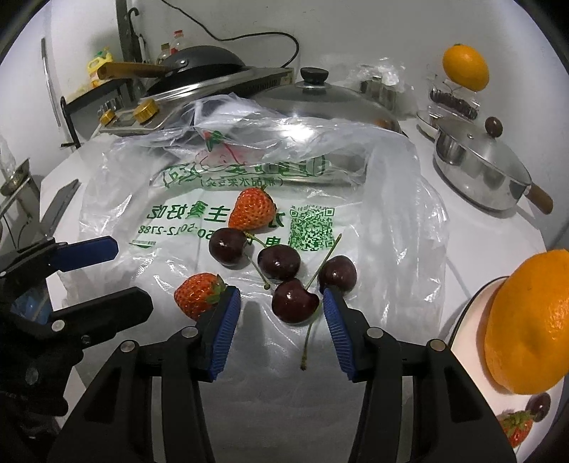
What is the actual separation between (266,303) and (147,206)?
6.89 inches

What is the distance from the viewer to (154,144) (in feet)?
0.62

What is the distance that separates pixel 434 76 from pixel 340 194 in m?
0.37

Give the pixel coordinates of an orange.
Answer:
(530, 321)

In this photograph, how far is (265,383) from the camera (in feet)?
0.34

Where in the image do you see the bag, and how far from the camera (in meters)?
[398,228], 0.102 meters

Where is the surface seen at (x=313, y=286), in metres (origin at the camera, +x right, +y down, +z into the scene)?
(0.022, 0.036, 0.147)

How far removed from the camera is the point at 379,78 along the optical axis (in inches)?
11.99

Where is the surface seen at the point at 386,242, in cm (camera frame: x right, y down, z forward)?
(5.6, 0.5, 10.9)

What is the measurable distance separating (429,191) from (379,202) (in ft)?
0.11

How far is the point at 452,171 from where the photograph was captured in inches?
8.01

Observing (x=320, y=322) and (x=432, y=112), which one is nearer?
(x=320, y=322)

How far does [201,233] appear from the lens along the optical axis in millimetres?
187

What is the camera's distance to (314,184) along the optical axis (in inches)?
7.93

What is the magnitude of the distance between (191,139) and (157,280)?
14.2 cm

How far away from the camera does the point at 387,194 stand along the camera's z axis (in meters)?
0.12

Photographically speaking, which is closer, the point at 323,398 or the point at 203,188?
the point at 323,398

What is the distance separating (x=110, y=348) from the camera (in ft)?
0.36

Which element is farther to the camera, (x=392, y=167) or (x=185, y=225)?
(x=185, y=225)
